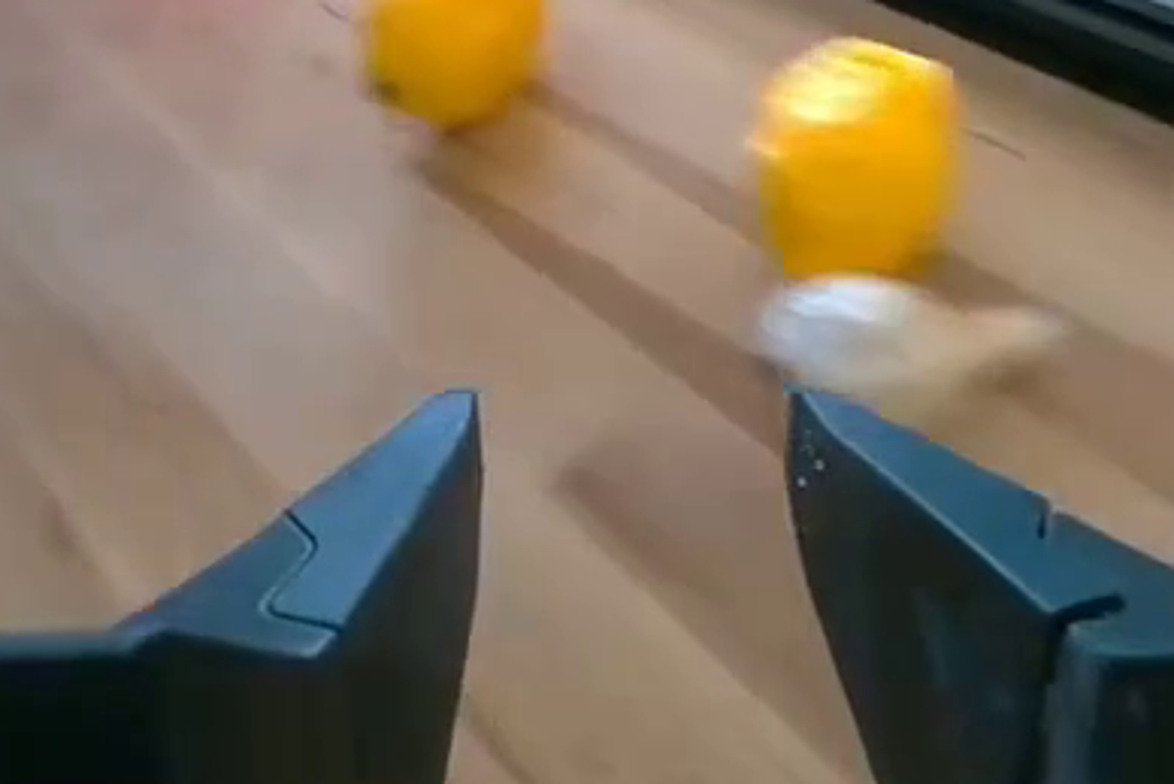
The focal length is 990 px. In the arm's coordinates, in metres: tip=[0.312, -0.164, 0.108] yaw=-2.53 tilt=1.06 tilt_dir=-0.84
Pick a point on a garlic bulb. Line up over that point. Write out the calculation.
Garlic bulb: pixel (903, 331)
Where the gripper would land: (733, 713)
Gap right in the picture ≈ 0.044 m
Gap up in the picture ≈ 0.063 m
Picture right, in the arm's axes = (cos(yaw), sin(yaw)) = (cos(-2.53), sin(-2.53)) = (-0.819, -0.574)
Picture up, in the arm's axes = (-sin(yaw), cos(yaw)) = (0.574, -0.819)
Move = gap right × picture right + gap up × picture up = 0.044 × (-0.819, -0.574) + 0.063 × (0.574, -0.819) = (0.000, -0.077) m
Target = tip + move = (0.312, -0.164) + (0.000, -0.077) = (0.312, -0.241) m
Distance to move = √(0.000² + (-0.077)²) = 0.077 m
Lined up before the move (within 0.02 m)? 0.077 ≥ 0.02, so no
